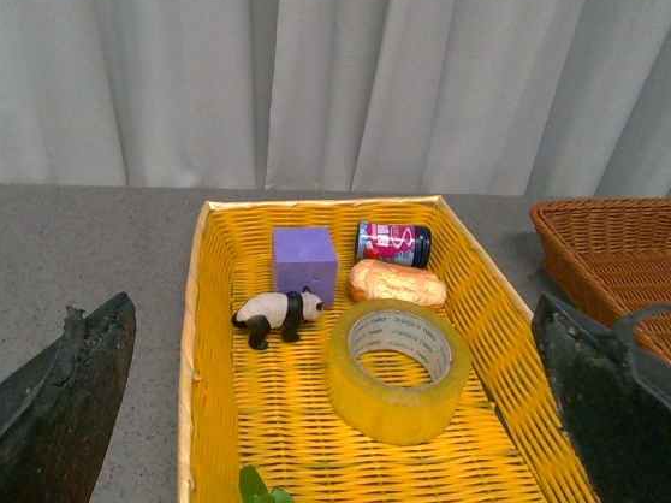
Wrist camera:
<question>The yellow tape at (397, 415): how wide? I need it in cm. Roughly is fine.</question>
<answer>10 centimeters</answer>
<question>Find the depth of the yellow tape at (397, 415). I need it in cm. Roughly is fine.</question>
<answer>35 centimeters</answer>
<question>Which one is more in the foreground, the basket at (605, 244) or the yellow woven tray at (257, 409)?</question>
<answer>the yellow woven tray</answer>
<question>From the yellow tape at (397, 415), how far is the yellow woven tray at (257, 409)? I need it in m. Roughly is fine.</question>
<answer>0.11 meters</answer>
